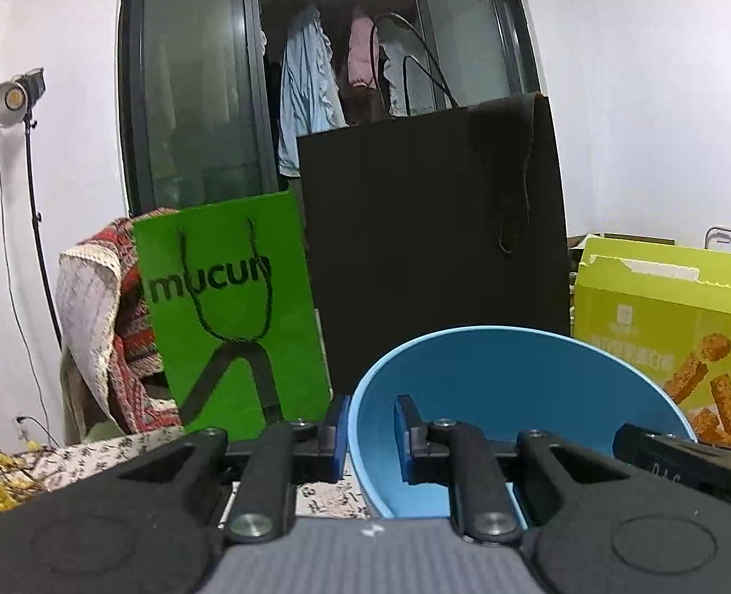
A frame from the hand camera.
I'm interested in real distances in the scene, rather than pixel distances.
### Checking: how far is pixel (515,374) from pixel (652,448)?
93 mm

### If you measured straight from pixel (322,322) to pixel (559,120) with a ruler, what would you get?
2564 mm

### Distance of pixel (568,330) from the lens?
368 mm

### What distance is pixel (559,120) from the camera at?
2318 mm

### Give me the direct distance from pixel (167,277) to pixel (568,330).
400 mm

